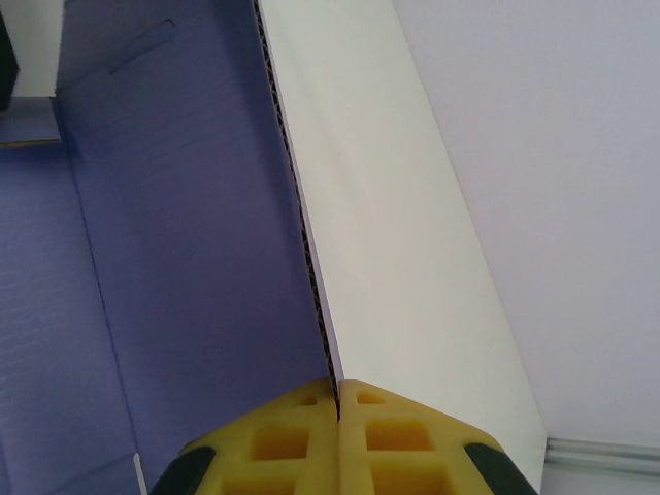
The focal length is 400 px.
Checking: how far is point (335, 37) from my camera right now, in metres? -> It's roughly 0.363 m from the lens.
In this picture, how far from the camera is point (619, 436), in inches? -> 22.8 in.
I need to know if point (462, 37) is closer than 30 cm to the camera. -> no
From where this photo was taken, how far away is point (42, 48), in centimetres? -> About 16.5 cm from the camera.
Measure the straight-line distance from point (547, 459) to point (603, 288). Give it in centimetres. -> It's about 31.1 cm.
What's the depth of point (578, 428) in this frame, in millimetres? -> 612 mm, roughly.
